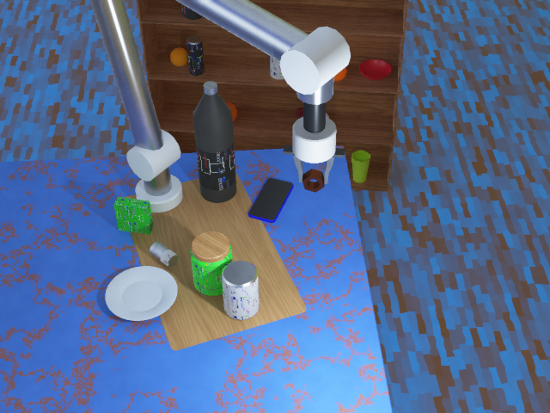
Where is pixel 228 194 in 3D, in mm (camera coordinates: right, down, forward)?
(-112, -30, 2064)

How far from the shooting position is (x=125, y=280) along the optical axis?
1882 millimetres

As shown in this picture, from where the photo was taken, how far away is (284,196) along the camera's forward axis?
2.073 m

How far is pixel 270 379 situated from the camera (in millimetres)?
1702

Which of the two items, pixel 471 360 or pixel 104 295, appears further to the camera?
pixel 471 360

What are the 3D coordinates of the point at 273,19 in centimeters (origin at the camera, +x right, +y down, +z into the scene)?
(-0.2, -32.4, 150.4)

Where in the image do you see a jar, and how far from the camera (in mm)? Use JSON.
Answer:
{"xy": [210, 261], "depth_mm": 1785}

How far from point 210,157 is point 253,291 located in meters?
0.370

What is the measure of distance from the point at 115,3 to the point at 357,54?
141.1cm

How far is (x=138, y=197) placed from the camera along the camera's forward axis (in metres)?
2.043

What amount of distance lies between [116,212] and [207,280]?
30.0 cm

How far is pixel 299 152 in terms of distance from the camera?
1.596 metres

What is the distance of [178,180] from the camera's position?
208.1 cm

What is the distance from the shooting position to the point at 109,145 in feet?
11.308

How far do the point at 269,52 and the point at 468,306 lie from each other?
62.08 inches

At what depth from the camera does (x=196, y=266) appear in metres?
1.807

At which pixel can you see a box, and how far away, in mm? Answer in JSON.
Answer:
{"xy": [133, 215], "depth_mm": 1964}
